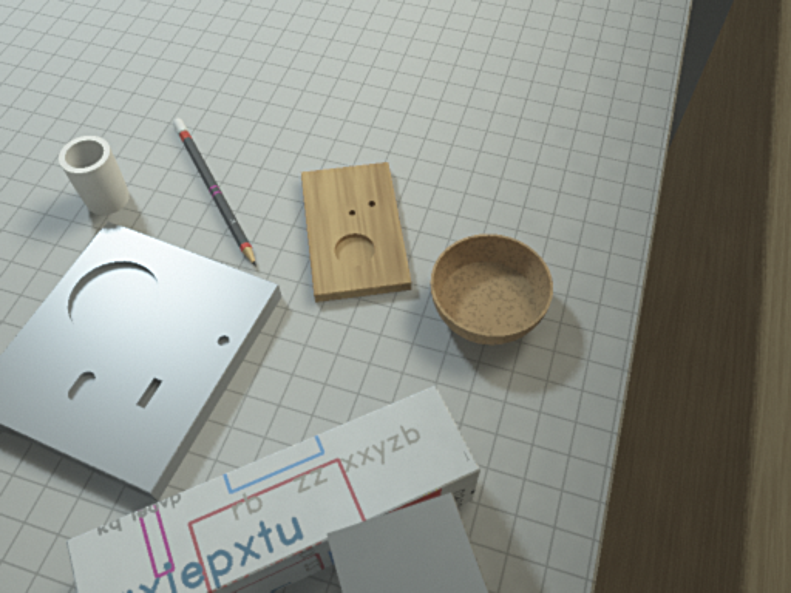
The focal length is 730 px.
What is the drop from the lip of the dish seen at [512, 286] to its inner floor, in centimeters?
about 1.9 centimeters

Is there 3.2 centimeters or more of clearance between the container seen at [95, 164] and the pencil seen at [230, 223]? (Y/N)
Y

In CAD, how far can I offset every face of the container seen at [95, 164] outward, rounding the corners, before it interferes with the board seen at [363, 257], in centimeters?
about 11.2 centimeters

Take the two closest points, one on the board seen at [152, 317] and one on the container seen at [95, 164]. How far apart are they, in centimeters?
about 1.6 centimeters

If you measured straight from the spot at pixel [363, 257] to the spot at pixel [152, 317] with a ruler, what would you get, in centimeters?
about 12.8 centimeters

